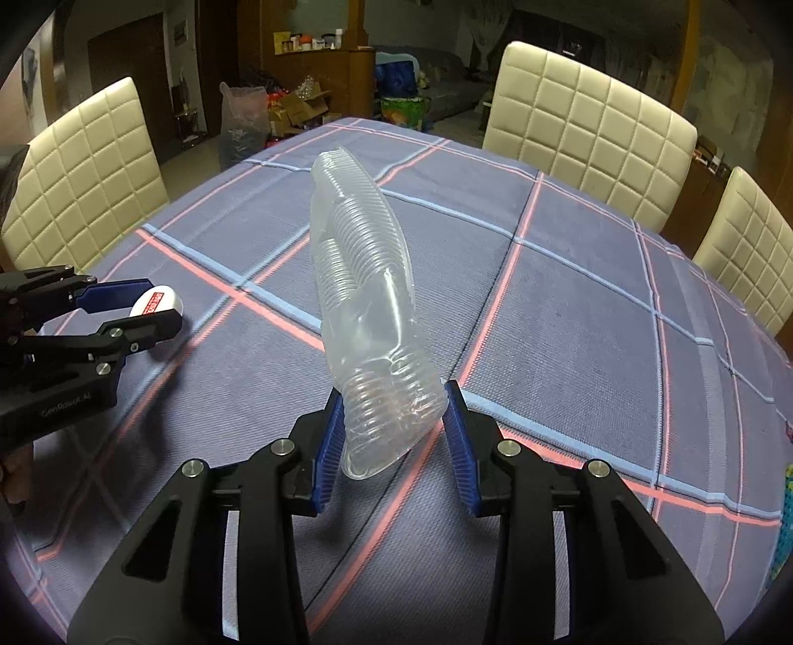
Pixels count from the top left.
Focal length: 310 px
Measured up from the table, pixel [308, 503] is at 7 cm.
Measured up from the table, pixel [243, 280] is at 0 cm.
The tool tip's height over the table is 2 cm.
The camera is 15 cm above the table.
